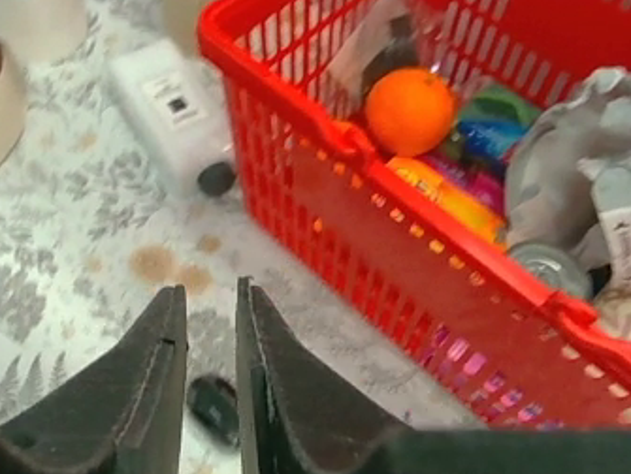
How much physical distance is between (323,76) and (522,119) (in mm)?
189

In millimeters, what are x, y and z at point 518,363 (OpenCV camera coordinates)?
(128, 80, 495)

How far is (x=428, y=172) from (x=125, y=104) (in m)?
0.299

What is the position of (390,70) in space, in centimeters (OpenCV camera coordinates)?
(6.9, -15.7, 70.4)

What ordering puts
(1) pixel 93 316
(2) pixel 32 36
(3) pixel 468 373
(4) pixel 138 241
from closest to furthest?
(3) pixel 468 373 → (1) pixel 93 316 → (4) pixel 138 241 → (2) pixel 32 36

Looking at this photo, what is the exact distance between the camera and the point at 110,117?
736mm

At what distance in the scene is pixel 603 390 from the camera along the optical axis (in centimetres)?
44.4

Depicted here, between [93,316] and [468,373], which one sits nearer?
[468,373]

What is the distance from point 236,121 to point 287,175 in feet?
0.186

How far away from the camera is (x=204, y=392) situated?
578 millimetres

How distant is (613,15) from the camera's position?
0.620 meters

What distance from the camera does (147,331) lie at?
113 mm

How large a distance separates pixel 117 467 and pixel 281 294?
1.957ft

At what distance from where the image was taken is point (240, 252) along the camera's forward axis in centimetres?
67.3

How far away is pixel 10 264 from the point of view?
0.639 meters

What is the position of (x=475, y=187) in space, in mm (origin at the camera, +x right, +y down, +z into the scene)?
(142, -46, 693)

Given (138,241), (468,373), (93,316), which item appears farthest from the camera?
(138,241)

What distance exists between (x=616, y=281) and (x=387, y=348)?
18.5cm

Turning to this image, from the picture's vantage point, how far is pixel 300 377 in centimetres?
9.7

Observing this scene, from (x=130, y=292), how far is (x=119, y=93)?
0.209m

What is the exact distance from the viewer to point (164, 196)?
694mm

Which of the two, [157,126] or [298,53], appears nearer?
[298,53]

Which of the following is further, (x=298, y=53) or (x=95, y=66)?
(x=95, y=66)
